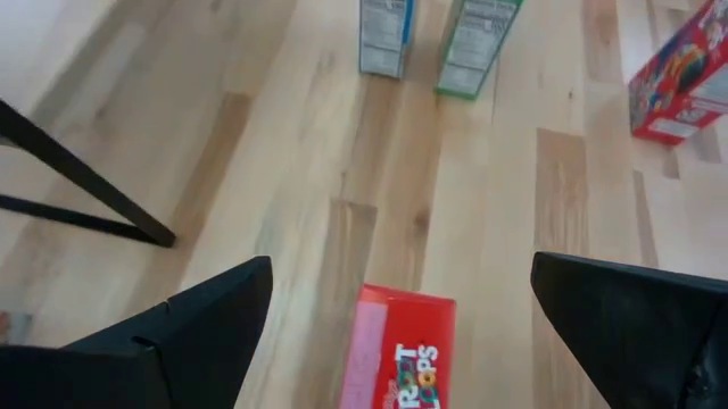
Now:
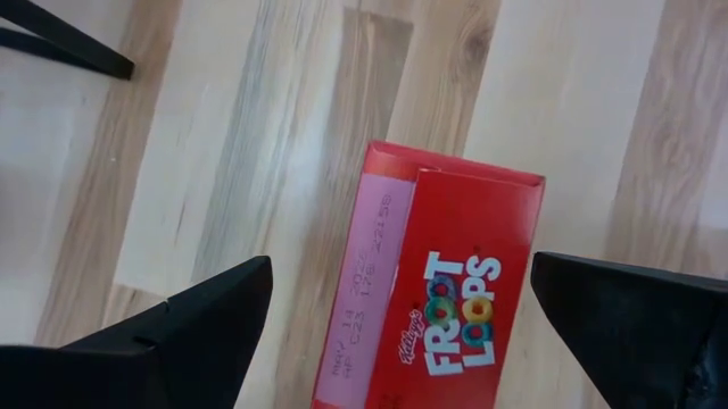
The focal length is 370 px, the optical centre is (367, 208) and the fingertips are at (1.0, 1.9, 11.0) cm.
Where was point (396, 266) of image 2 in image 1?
[379, 353]
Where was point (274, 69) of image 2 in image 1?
[280, 241]
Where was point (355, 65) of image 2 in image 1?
[338, 237]
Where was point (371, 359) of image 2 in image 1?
out of view
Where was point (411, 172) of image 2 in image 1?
[384, 299]
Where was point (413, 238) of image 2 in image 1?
[387, 336]
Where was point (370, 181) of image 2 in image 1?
[362, 305]
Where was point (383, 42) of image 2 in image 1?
[358, 221]
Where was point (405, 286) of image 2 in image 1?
[385, 365]
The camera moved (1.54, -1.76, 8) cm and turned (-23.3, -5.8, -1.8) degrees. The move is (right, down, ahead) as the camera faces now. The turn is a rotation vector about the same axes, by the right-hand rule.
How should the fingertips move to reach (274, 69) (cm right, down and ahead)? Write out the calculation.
In image 1: (280, 241)
Lens distortion: small
Corrected for the turn = (280, 241) rotated by (23.3, 5.8, 1.8) degrees = (317, 85)
Parallax in x = 317 - 274 = 43 px
Pixels from centre = 317 - 367 = -50 px
Depth = (focal length * move right - pixels from centre * move ahead) / parallax = (370 * 1.54 - (-50) * 8) / 43 = (569.8 - (-400)) / 43 = 969.8 / 43 = 22.6 cm
Right of the camera = (x - centre x) * depth / focal length = (274 - 367) * 22.6 / 370 = -5.7 cm
Down from the camera = (y - centre y) * depth / focal length = (69 - 208) * 22.6 / 370 = -8.5 cm
From the fingertips = (right, down, depth) - fingertips = (-5.7, -8.5, 22.6) - (1.0, 1.9, 11.0) = (-6.7, -10.4, 11.6) cm
Between the fingers? no
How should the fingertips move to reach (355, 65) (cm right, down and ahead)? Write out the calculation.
In image 1: (338, 237)
Lens distortion: small
Corrected for the turn = (338, 237) rotated by (23.3, 5.8, 1.8) degrees = (377, 82)
Parallax in x = 377 - 355 = 22 px
Pixels from centre = 377 - 367 = 10 px
Depth = (focal length * move right - pixels from centre * move ahead) / parallax = (370 * 1.54 - 10 * 8) / 22 = (569.8 - 80) / 22 = 489.8 / 22 = 22.3 cm
Right of the camera = (x - centre x) * depth / focal length = (355 - 367) * 22.3 / 370 = -0.7 cm
Down from the camera = (y - centre y) * depth / focal length = (65 - 208) * 22.3 / 370 = -8.6 cm
From the fingertips = (right, down, depth) - fingertips = (-0.7, -8.6, 22.3) - (1.0, 1.9, 11.0) = (-1.7, -10.5, 11.3) cm
Between the fingers? no
